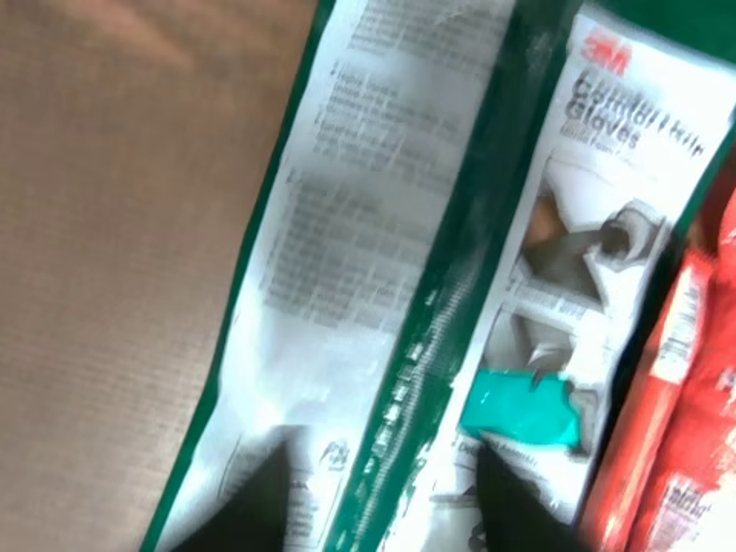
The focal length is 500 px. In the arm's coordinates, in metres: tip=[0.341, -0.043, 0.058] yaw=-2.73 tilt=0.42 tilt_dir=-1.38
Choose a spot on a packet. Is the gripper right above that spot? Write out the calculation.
Packet: at (391, 204)
Where the gripper would land: (358, 384)
Error right in the picture ≈ 0.010 m
Error up in the picture ≈ 0.052 m
Picture right, in the arm's axes = (cos(yaw), sin(yaw)) = (cos(-2.73), sin(-2.73)) = (-0.916, -0.400)
Picture up, in the arm's axes = (-sin(yaw), cos(yaw)) = (0.400, -0.916)
Move = error right × picture right + error up × picture up = 0.010 × (-0.916, -0.400) + 0.052 × (0.400, -0.916) = (0.012, -0.052) m
Target = tip + move = (0.341, -0.043) + (0.012, -0.052) = (0.353, -0.095) m
Length of the move = √(0.012² + (-0.052)²) = 0.053 m
Lined up (within 0.02 m)? 0.053 ≥ 0.02, so no
